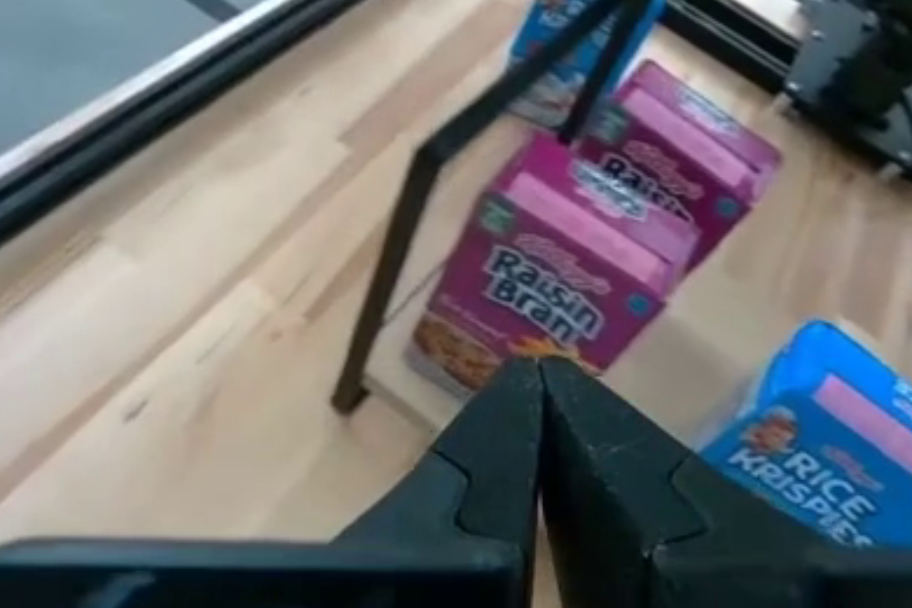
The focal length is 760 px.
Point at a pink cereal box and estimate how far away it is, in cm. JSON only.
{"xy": [571, 256], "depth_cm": 26.1}
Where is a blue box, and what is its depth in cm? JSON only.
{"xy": [840, 443], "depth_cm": 24.5}
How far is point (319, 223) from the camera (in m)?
0.439
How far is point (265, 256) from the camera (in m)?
0.415
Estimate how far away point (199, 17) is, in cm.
182.2
